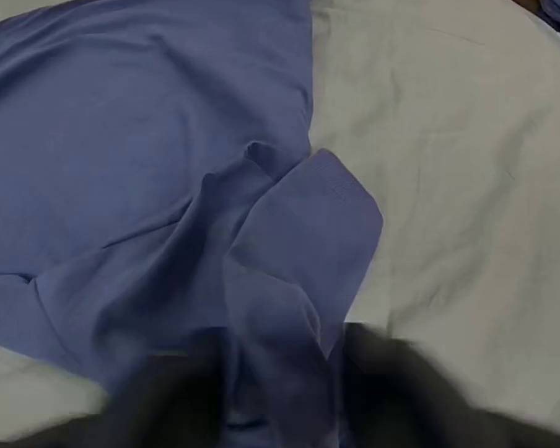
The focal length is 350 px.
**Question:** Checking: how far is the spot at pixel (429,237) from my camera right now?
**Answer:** 0.18 m

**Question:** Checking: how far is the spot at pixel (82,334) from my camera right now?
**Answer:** 0.16 m

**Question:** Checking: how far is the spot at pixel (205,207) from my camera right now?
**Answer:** 0.20 m

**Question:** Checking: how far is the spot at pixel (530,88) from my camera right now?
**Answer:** 0.23 m

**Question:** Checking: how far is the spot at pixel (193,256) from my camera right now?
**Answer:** 0.19 m

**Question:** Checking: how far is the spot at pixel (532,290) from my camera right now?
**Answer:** 0.16 m

